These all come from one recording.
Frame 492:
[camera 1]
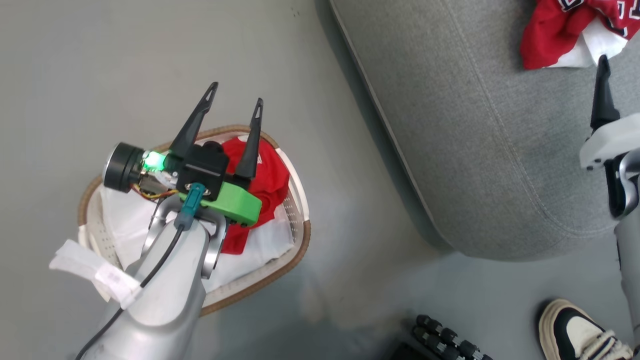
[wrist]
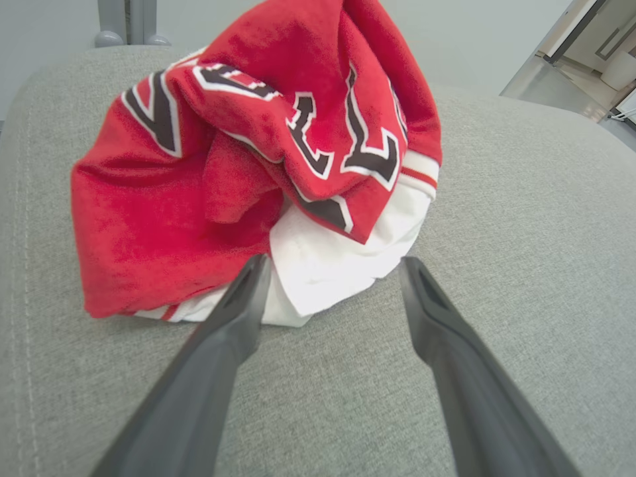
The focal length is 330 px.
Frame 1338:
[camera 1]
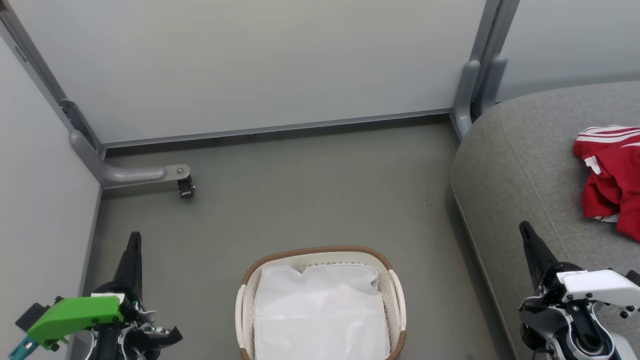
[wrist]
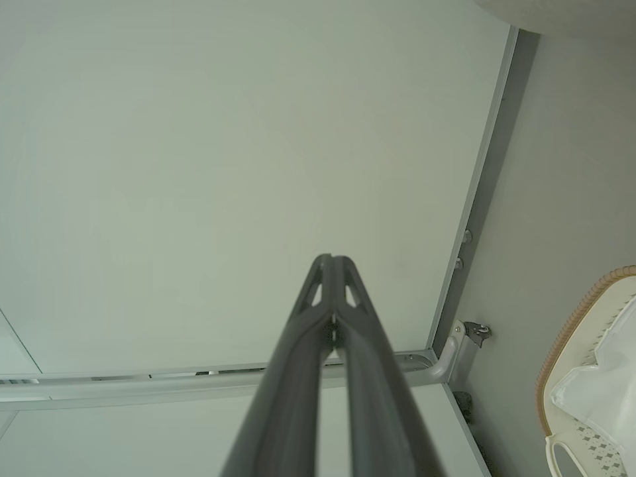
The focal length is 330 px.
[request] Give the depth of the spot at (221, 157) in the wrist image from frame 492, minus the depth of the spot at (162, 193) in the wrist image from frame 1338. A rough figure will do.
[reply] -56 cm.
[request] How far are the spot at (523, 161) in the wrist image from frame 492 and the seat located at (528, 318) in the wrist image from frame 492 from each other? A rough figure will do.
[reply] 23 cm.
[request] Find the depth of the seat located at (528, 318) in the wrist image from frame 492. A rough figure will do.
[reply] 21 cm.
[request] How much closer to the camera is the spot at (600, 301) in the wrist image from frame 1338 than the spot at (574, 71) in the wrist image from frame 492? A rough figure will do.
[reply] 319 cm.
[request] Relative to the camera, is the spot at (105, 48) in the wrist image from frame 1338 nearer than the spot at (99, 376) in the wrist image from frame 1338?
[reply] Yes.
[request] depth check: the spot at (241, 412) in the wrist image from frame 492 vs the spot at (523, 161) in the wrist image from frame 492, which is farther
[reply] The spot at (523, 161) in the wrist image from frame 492.
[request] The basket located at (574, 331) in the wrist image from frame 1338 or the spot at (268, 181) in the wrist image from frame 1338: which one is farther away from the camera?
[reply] The spot at (268, 181) in the wrist image from frame 1338.
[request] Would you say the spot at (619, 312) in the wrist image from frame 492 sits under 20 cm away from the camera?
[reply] No.
